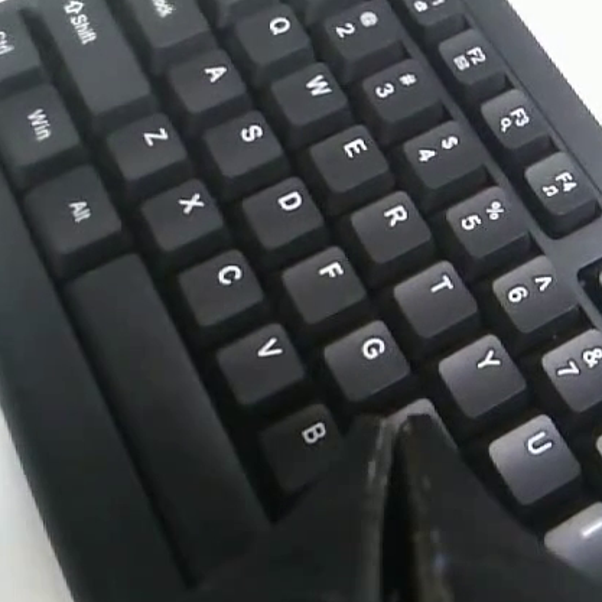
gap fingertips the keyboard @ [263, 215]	6.9 cm
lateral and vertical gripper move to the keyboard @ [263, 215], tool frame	left by 2.7 cm, up by 3.8 cm
